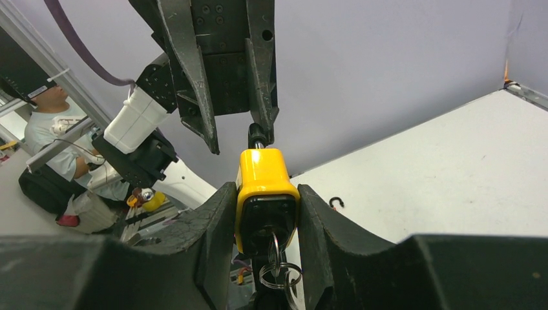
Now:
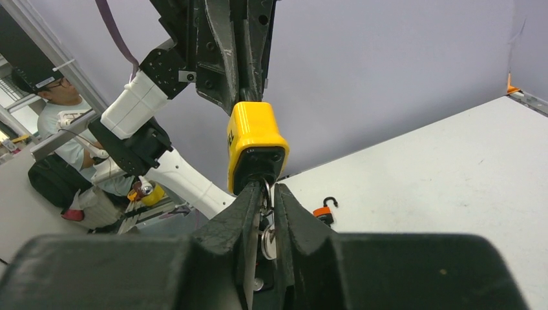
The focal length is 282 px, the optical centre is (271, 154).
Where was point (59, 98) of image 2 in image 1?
[47, 104]
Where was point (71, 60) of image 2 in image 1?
[66, 69]
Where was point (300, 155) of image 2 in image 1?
[300, 156]
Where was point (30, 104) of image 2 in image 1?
[16, 110]
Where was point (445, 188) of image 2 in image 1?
[450, 185]
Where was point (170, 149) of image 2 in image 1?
[176, 160]
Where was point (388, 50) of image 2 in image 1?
[388, 48]
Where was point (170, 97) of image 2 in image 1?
moved
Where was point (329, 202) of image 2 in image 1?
[335, 202]
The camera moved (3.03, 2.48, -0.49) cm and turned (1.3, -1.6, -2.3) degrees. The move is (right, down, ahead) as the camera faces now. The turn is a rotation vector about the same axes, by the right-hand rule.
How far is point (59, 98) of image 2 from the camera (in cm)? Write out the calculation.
In image 1: (47, 104)
Lens distortion: small
Corrected for the turn = (47, 104) rotated by (-1.3, 1.6, 2.3) degrees = (62, 103)
Disparity in y = 103 - 98 = 5 px, too small to triangulate
Depth by eye ≈ 143.8 cm
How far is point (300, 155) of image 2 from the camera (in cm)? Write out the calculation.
In image 1: (300, 156)
Lens distortion: small
Corrected for the turn = (300, 156) rotated by (-1.3, 1.6, 2.3) degrees = (308, 164)
Disparity in y = 164 - 155 = 9 px, too small to triangulate
Depth by eye ≈ 88.3 cm
